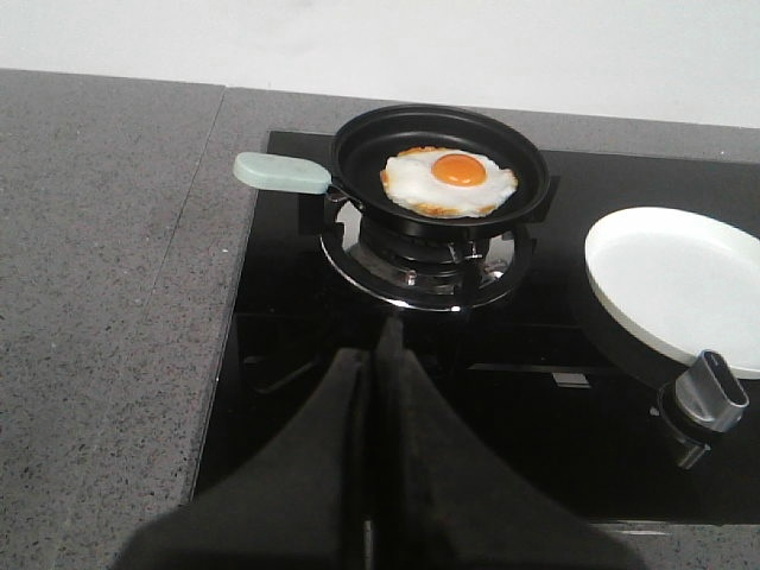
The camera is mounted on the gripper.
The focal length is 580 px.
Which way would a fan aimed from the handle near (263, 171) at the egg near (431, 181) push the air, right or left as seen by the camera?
Right
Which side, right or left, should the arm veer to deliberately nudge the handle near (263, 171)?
Left
